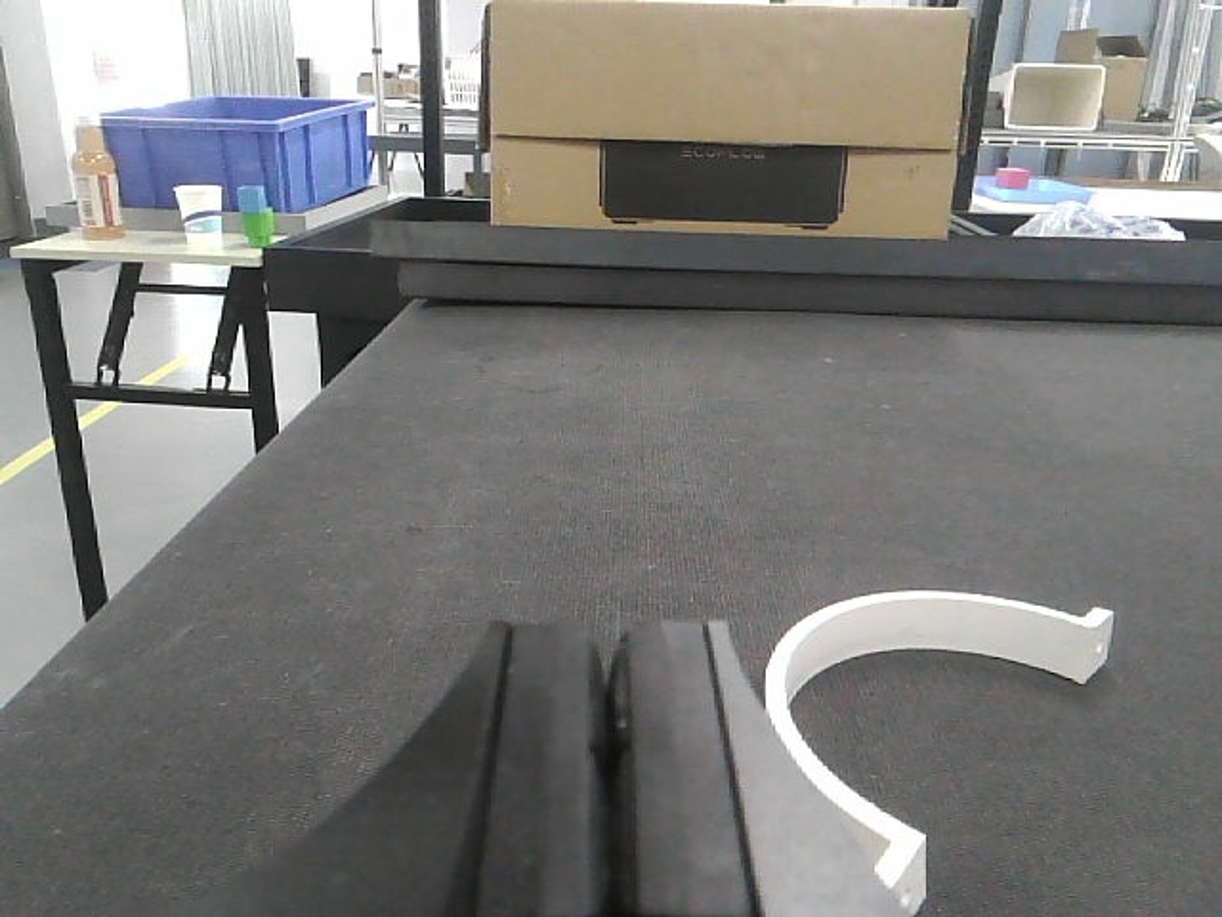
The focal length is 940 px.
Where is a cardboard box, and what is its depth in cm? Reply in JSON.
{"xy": [726, 86], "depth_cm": 90.2}
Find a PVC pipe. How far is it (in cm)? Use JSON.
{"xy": [917, 612], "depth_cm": 40.2}
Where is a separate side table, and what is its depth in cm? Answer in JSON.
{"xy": [115, 247], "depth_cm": 136.8}
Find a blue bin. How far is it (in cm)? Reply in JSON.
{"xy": [231, 151], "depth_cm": 144.7}
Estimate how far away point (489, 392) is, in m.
0.708
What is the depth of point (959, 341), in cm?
86.1
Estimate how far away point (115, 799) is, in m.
0.320
